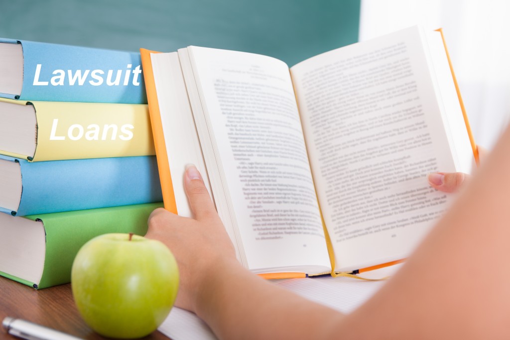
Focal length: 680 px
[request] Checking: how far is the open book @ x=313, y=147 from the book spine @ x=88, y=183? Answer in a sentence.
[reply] The open book @ x=313, y=147 and the book spine @ x=88, y=183 are 230 mm apart.
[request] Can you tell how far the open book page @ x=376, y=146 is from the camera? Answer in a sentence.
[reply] In this image, the depth of the open book page @ x=376, y=146 is roughly 664 mm.
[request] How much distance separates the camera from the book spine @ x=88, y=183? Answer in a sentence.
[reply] The camera is separated from the book spine @ x=88, y=183 by 580 mm.
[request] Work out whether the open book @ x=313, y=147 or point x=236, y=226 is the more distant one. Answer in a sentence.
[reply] In terms of distance to the camera, between the open book @ x=313, y=147 and point x=236, y=226 the larger belongs to the open book @ x=313, y=147.
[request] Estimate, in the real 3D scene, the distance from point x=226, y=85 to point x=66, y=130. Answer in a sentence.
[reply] Measured in 3D, the distance from point x=226, y=85 to point x=66, y=130 is 157 mm.
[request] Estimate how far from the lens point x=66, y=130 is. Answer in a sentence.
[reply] The estimated depth of point x=66, y=130 from the camera is 564 mm.
